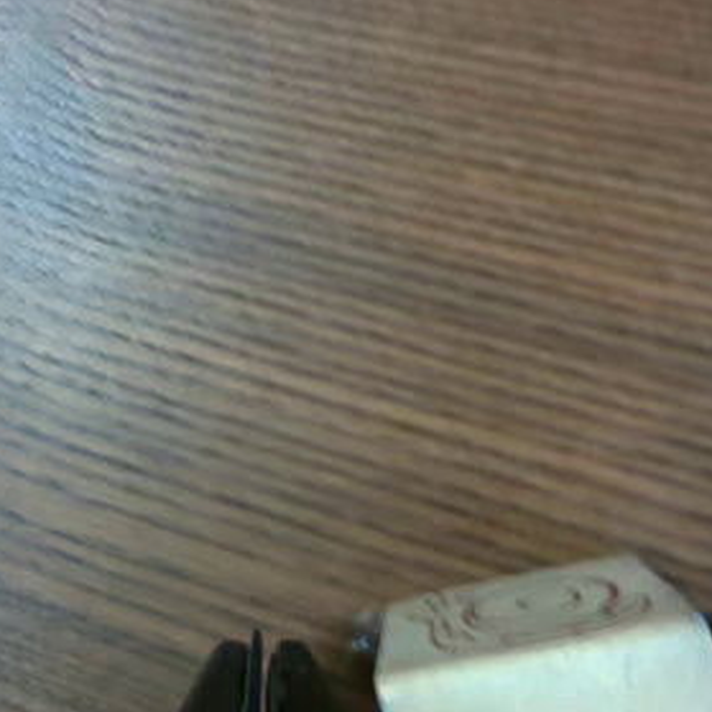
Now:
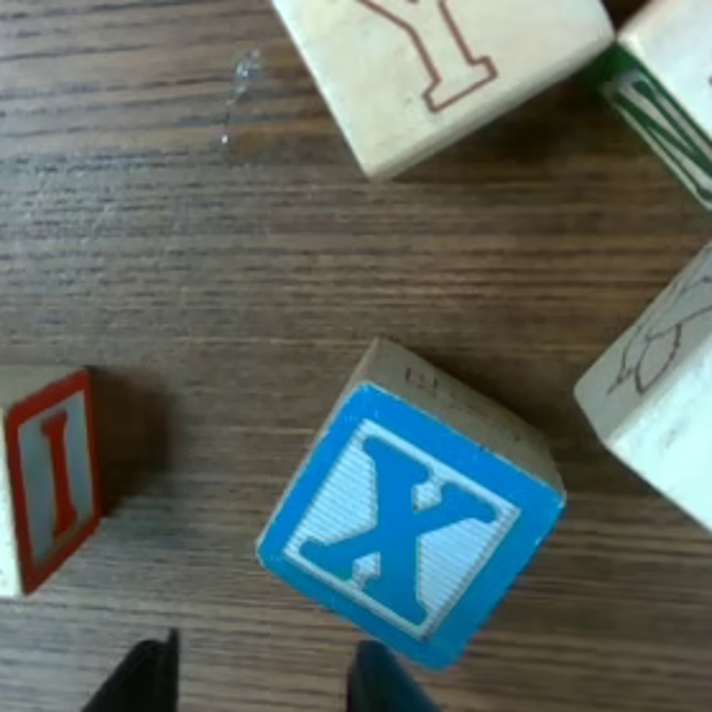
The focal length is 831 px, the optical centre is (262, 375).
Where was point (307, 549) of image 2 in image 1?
out of view
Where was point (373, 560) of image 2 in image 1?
out of view
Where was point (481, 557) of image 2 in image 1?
out of view
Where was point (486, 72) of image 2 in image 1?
out of view
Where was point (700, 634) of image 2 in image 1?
out of view
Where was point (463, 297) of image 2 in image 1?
out of view
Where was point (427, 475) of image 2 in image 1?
out of view
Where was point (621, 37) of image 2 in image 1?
out of view
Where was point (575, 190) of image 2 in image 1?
out of view
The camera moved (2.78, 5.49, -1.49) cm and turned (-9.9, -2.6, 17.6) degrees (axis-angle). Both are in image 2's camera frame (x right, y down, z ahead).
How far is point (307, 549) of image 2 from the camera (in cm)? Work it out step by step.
Match in image 1: out of view, so can't triangulate
Depth by eye ≈ 10.9 cm
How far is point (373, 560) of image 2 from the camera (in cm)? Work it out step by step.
Match in image 1: out of view, so can't triangulate
Depth by eye ≈ 10.7 cm
